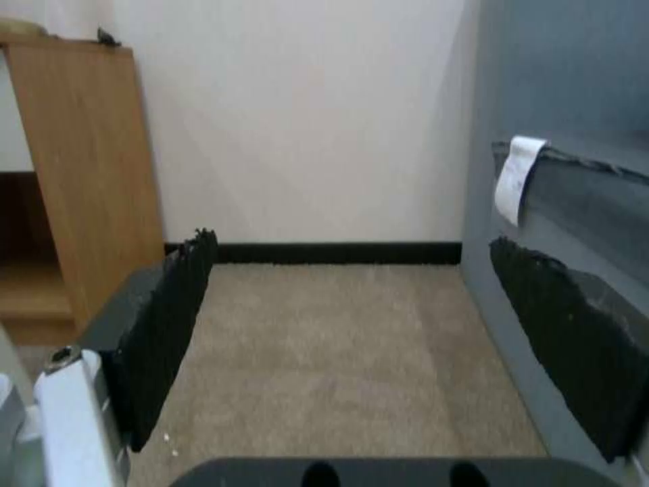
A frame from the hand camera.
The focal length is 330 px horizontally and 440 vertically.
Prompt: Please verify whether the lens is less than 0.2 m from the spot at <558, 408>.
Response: nope

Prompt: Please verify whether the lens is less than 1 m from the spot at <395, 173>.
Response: yep

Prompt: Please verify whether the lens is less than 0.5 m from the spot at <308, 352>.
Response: nope

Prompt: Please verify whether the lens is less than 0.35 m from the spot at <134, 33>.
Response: nope

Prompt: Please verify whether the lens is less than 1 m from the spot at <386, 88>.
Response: yep

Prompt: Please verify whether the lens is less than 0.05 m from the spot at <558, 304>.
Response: nope

